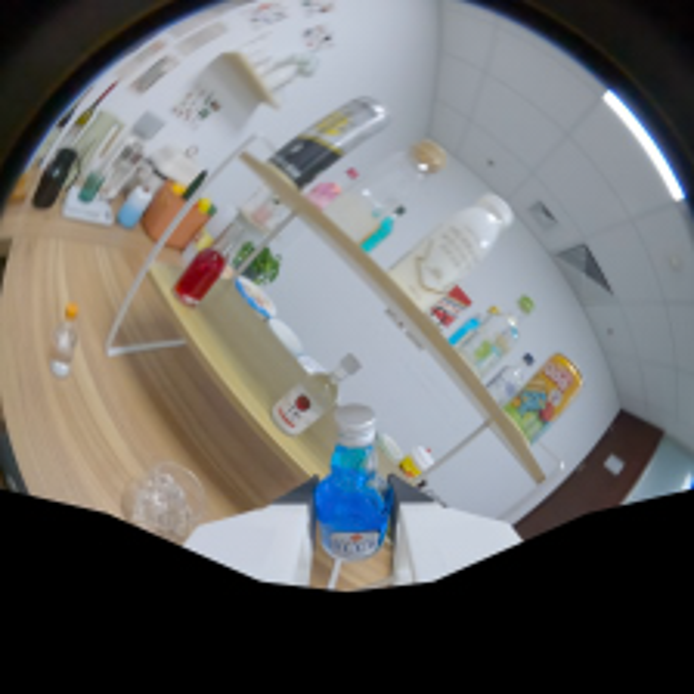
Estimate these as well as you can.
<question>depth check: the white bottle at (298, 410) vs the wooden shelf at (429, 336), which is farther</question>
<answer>the white bottle</answer>
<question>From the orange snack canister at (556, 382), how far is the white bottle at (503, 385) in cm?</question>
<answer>10.8cm</answer>
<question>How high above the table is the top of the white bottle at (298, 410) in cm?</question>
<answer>23.3cm</answer>
